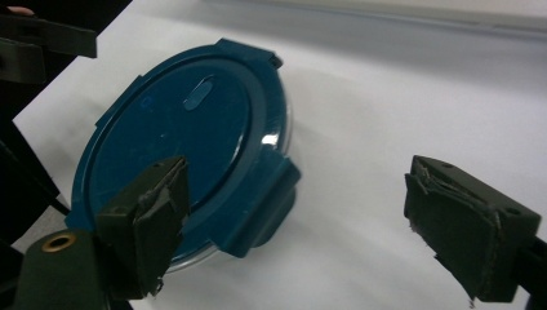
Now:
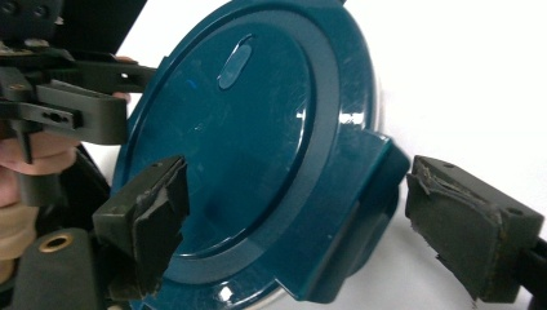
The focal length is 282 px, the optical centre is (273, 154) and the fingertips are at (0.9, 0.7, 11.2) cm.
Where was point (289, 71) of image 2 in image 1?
[236, 106]
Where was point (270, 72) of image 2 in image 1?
[223, 105]
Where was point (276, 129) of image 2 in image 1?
[221, 144]
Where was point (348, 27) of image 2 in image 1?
[278, 86]
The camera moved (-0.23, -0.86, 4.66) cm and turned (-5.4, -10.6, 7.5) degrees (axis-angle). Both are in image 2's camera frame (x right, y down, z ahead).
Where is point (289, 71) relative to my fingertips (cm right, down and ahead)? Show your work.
In image 1: (236, 106)
Lens distortion: small
Without the rotation = (236, 106) rotated by (5.4, 10.6, -7.5) degrees = (280, 81)
Disparity in y = 81 − 71 = 10 px
Pixels from centre = 81 − 154 = -73 px
Depth = (focal length × move down − pixels from centre × move ahead) / disparity = (282 × (-0.86) − (-73) × 4.66) / 10 = (-242.52 − (-340.18)) / 10 = 97.66 / 10 = 9.8 cm
Right of the camera = (x − centre x) × depth / focal length = (289 − 273) × 9.8 / 282 = 0.6 cm
Down from the camera = (y − centre y) × depth / focal length = (71 − 154) × 9.8 / 282 = -2.9 cm
Offset = (right, down, depth) − fingertips = (0.6, -2.9, 9.8) − (0.9, 0.7, 11.2) = (-0.3, -3.6, -1.4) cm
Is that point where the fingertips would close? no
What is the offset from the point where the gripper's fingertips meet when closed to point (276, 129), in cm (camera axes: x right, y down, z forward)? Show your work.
In image 1: (221, 144)
Lens distortion: small
Without the rotation = (221, 144) rotated by (5.4, 10.6, -7.5) degrees = (271, 121)
Disparity in y = 121 − 129 = -8 px, too small to triangulate
Estimated depth ≈ 9.9 cm
Right of the camera = (x − centre x) × depth / focal length = (276 − 273) × 9.9 / 282 = 0.1 cm
Down from the camera = (y − centre y) × depth / focal length = (129 − 154) × 9.9 / 282 = -0.9 cm
Offset = (right, down, depth) − fingertips = (0.1, -0.9, 9.9) − (0.9, 0.7, 11.2) = (-0.8, -1.6, -1.3) cm
Is that point where the fingertips would close? no
